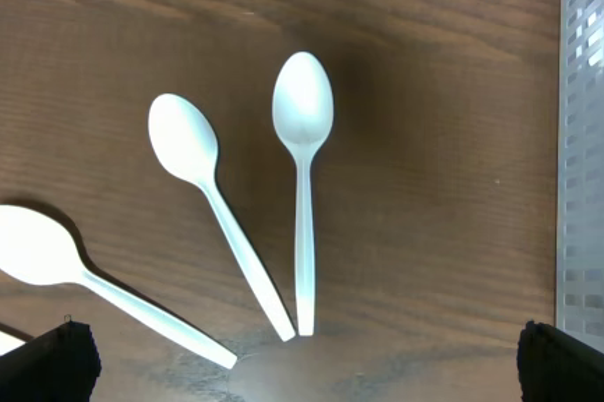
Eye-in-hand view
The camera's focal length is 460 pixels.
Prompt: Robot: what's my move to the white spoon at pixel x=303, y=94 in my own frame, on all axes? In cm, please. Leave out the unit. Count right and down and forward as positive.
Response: (0.1, -0.1, 20.5)

